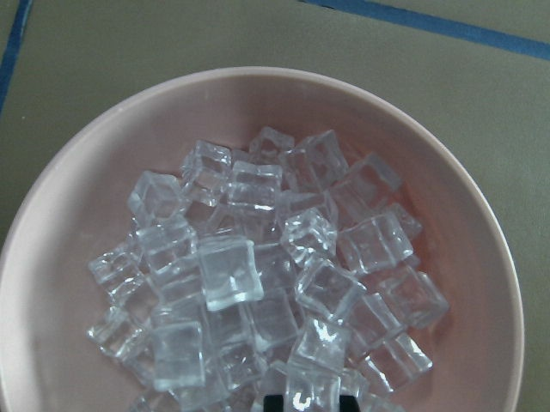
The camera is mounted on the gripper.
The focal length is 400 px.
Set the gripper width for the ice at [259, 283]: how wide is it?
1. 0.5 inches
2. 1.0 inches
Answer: 2
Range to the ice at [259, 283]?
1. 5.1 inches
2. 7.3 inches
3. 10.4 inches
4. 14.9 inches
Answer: 2
